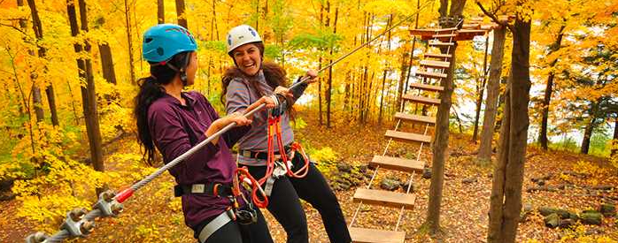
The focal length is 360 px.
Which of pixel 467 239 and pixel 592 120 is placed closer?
pixel 467 239

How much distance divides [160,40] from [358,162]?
1098 cm

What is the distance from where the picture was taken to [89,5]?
9.65 meters

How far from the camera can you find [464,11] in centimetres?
1306

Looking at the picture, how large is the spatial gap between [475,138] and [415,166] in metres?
13.6

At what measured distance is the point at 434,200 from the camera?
7.66 m

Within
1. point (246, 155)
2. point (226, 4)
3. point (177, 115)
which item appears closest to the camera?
point (177, 115)

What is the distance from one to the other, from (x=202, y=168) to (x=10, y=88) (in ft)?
32.1

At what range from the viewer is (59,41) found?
22.0 feet

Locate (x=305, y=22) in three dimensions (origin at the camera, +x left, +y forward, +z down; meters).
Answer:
(0.14, 12.82, -3.52)

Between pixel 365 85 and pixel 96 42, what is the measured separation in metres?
11.6

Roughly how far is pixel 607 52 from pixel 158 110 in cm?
1771

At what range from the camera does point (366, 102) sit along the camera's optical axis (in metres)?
16.3

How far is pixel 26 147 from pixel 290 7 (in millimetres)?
8718

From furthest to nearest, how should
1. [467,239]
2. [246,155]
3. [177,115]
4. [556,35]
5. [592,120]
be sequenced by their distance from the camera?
[592,120], [556,35], [467,239], [246,155], [177,115]

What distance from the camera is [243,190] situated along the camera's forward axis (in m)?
2.33

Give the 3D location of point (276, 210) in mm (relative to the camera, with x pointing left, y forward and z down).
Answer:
(236, 2629, 652)

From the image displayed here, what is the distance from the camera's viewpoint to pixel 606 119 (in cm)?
1485

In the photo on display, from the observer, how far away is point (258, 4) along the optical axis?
9554mm

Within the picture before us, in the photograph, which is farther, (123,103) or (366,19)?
(366,19)

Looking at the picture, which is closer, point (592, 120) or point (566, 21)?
point (566, 21)

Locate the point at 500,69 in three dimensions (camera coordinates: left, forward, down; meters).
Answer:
(-5.99, 11.25, -1.63)

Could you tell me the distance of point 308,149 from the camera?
337 inches
